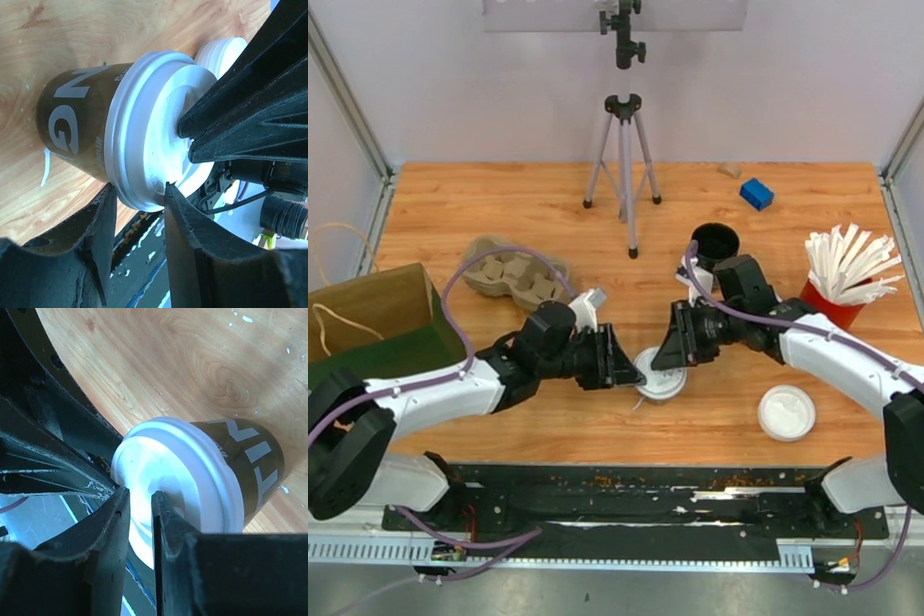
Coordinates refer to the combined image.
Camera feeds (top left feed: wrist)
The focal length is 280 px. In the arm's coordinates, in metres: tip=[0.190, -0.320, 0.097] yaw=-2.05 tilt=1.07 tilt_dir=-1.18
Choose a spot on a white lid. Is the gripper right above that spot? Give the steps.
White lid: pixel (148, 135)
Where the gripper would land: (47, 166)
Error right in the image ~ -0.013 m, after correcting for the viewing angle (in raw pixels, the point is right of the landing spot)
Error up in the image ~ 0.032 m
Image right, in the arm's axes = (cos(yaw), sin(yaw)) = (cos(-2.05), sin(-2.05)) = (-0.461, -0.887)
Image up, in the arm's axes = (-sin(yaw), cos(yaw)) = (0.887, -0.461)
Move = error right * image right + error up * image up = -0.013 * (-0.461, -0.887) + 0.032 * (0.887, -0.461) = (0.034, -0.003) m
Target = tip + move = (0.190, -0.320) + (0.034, -0.003) = (0.224, -0.323) m
Distance to move = sqrt(0.034**2 + (-0.003)**2) = 0.034 m
Lined up (within 0.02 m)? 0.034 >= 0.02, so no
